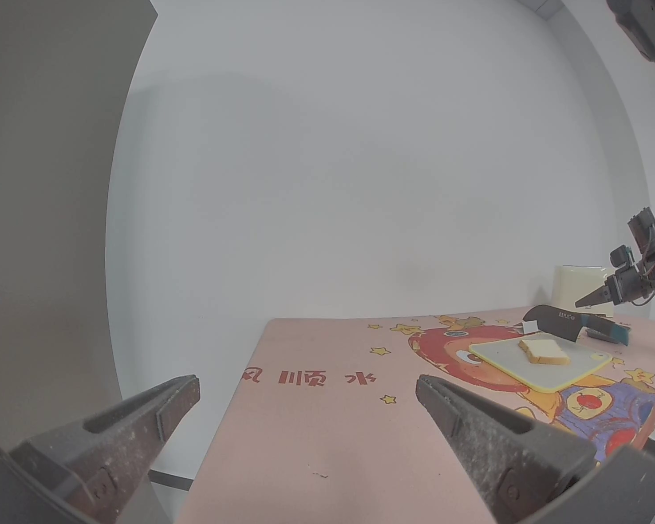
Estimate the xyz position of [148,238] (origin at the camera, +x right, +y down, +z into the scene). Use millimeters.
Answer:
(-530, -73, 566)

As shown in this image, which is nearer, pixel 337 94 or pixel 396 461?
pixel 396 461

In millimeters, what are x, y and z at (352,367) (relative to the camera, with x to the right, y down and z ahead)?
(41, 166, 347)

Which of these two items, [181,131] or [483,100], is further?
[483,100]

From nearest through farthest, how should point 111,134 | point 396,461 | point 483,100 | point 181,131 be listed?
1. point 396,461
2. point 111,134
3. point 181,131
4. point 483,100

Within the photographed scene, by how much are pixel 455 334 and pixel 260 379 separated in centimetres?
43.8

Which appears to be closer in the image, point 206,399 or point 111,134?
point 111,134

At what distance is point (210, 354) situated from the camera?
595 millimetres

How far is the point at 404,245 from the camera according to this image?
66.8cm

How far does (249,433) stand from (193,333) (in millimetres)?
516

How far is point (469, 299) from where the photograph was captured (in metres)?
0.702

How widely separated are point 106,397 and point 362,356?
0.573m

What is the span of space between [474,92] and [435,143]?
35.3 cm

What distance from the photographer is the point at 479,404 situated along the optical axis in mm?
67

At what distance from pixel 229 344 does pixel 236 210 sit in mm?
385

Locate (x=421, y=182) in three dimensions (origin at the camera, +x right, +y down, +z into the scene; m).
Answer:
(0.291, -0.242, 0.675)

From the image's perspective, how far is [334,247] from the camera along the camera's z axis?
25.23 inches

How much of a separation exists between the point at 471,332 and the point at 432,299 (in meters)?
0.187

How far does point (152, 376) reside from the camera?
56.9cm

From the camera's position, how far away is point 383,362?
1.191 ft

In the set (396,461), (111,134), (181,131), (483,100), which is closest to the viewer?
(396,461)

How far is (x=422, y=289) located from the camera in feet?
2.221

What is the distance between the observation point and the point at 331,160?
25.09 inches
